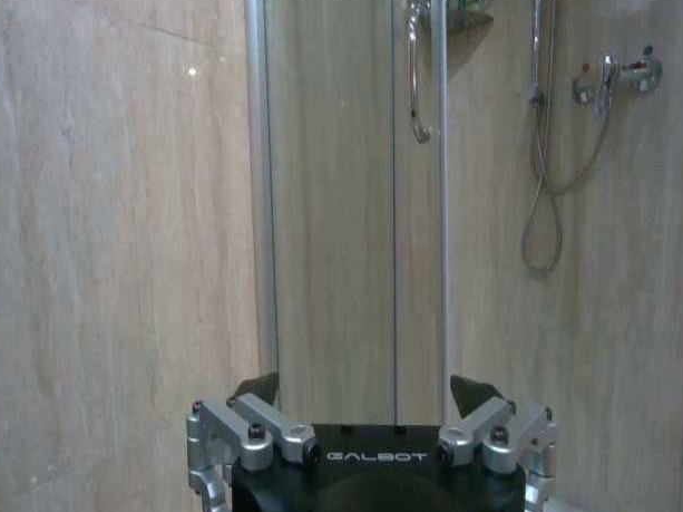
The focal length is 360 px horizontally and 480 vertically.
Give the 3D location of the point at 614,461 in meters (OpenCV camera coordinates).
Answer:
(0.829, 0.467, 1.083)

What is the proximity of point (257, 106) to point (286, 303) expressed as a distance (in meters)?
0.344

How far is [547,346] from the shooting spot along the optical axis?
47.58 inches

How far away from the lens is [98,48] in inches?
25.65

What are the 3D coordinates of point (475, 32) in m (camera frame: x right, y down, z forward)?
(0.505, -0.633, 1.382)

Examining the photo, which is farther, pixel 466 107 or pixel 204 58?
pixel 466 107

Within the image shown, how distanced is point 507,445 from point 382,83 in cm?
58.3

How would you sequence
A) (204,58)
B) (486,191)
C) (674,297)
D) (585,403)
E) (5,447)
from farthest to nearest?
(486,191) → (585,403) → (674,297) → (204,58) → (5,447)

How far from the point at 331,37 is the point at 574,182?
2.959 feet

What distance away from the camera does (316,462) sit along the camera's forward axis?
142 millimetres

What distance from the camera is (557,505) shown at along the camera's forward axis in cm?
109.9

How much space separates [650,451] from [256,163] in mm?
1248

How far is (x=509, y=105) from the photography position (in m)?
1.297

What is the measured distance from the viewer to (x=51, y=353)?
0.612m

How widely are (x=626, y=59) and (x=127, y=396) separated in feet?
4.760

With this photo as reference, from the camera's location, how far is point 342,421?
0.752 metres

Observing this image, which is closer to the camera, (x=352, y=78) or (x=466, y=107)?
(x=352, y=78)

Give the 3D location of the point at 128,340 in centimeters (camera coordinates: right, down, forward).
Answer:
(-40.3, 12.0, 68.9)

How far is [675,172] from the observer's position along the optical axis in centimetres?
100.1

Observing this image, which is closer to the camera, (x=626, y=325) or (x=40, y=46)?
(x=40, y=46)

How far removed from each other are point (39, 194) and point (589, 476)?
59.06 inches

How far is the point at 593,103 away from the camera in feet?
3.692

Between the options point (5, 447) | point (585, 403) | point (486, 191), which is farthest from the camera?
point (486, 191)
